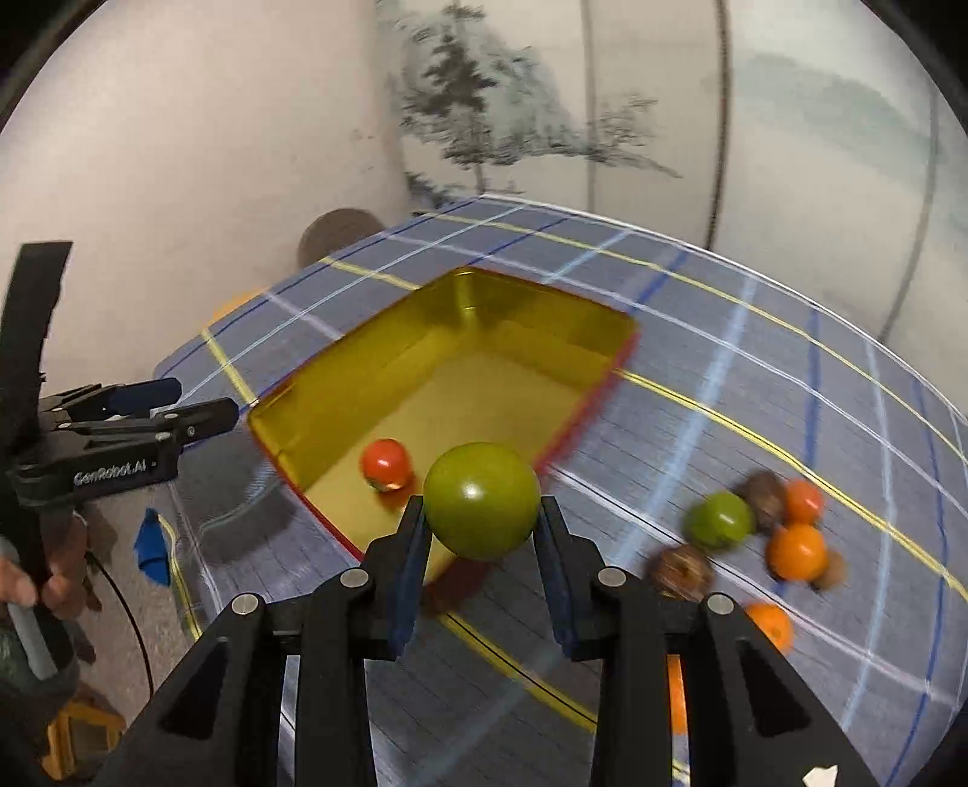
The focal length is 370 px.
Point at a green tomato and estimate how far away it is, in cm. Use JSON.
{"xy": [482, 493], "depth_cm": 9.9}
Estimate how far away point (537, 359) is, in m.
0.30
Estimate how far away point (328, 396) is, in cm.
27.4
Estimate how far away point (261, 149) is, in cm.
105.4
